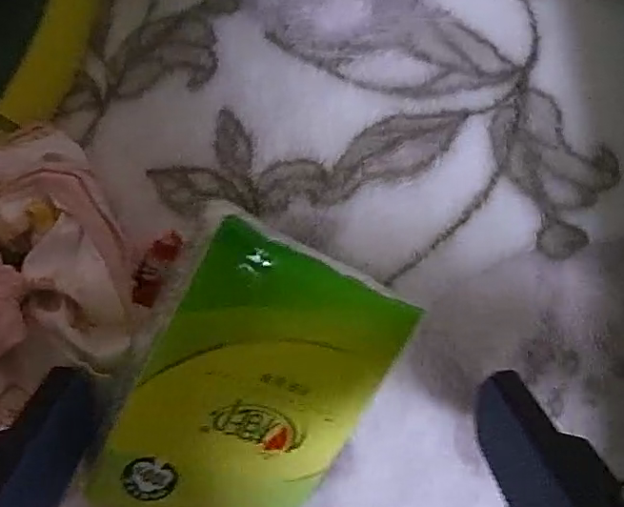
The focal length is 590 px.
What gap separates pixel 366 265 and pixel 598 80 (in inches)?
2.86

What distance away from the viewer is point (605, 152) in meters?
0.124

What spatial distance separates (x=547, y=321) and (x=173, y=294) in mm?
82

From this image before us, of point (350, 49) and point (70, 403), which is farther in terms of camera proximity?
point (350, 49)

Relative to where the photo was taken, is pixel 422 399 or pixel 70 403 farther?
pixel 422 399

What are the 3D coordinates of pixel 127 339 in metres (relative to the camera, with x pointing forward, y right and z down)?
(0.110, -0.036, 0.017)

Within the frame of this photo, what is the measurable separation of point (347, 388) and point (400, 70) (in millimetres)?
75

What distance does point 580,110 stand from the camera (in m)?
0.126

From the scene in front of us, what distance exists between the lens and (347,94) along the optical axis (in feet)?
0.452

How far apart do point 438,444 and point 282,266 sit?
0.062 meters

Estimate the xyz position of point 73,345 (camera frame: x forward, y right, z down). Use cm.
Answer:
(11.1, -4.8, 1.9)

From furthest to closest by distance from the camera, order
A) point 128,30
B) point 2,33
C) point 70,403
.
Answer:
point 128,30, point 2,33, point 70,403

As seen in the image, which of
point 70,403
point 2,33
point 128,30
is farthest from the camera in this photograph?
point 128,30

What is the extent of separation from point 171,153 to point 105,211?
36 millimetres

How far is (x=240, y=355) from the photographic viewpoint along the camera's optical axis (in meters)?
0.101

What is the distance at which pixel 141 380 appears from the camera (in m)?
0.097

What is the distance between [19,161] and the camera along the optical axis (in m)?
0.118

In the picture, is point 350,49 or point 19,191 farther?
point 350,49

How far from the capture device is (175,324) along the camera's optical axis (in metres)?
0.096

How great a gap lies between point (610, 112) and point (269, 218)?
0.087m

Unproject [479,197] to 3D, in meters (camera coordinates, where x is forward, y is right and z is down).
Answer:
(0.130, 0.039, -0.012)

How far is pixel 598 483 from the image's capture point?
0.076m

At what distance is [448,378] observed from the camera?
129 millimetres
